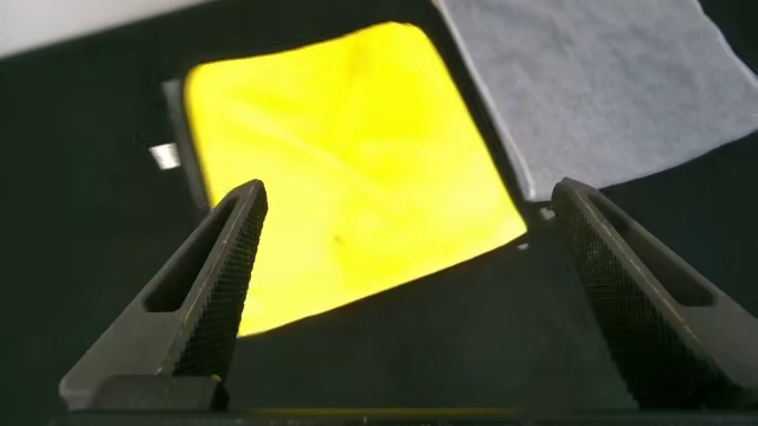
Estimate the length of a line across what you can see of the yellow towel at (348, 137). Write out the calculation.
Physical size: about 26.8 cm
Edges: (325, 41), (385, 289)
Apparent size = sqrt((385 - 325)^2 + (289 - 41)^2) = 255 px
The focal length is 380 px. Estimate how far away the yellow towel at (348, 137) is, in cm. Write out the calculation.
Distance = focal length * physical size / apparent size = 380 * 26.8 / 255 = 39.9 cm
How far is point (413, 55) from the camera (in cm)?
41.7
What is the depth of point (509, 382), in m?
0.349
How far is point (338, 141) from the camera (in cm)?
38.3
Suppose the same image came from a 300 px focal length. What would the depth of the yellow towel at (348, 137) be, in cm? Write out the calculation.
Distance = focal length * physical size / apparent size = 300 * 26.8 / 255 = 31.5 cm
